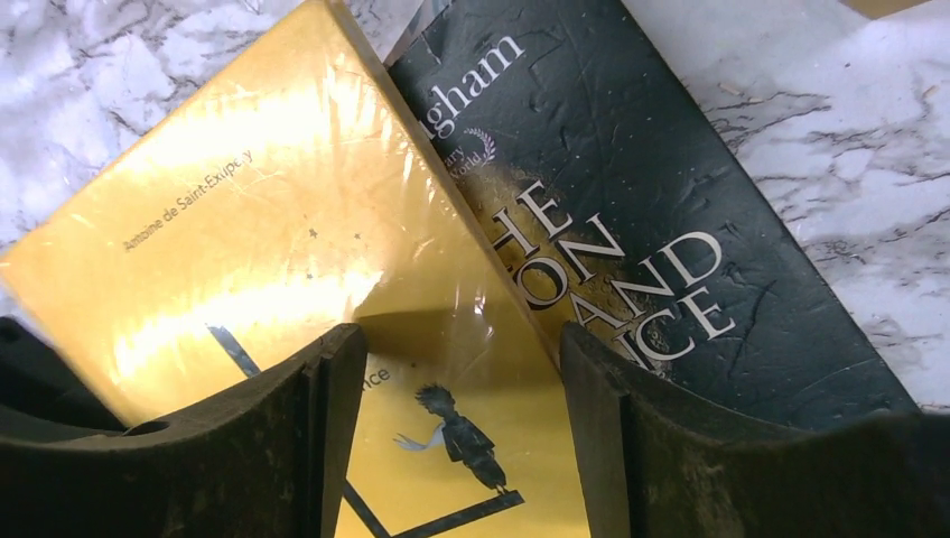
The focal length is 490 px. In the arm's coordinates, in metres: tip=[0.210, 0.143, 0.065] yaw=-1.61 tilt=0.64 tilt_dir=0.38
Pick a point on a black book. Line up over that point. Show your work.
Black book: pixel (672, 224)
Spot straight below the gripper: (460, 333)
Gap right in the image ~ 0.059 m
Gap up in the image ~ 0.034 m
Image right, in the arm's axes = (cos(yaw), sin(yaw)) = (cos(-1.61), sin(-1.61)) = (-0.039, -0.999)
Image up, in the arm's axes = (-sin(yaw), cos(yaw)) = (0.999, -0.039)
Move = gap right * image right + gap up * image up = 0.059 * (-0.039, -0.999) + 0.034 * (0.999, -0.039) = (0.032, -0.060) m
Target = tip + move = (0.210, 0.143) + (0.032, -0.060) = (0.242, 0.083) m
Length of the move = sqrt(0.032**2 + (-0.060)**2) = 0.068 m
Lined up before moving (within 0.02 m)? 0.068 >= 0.02, so no
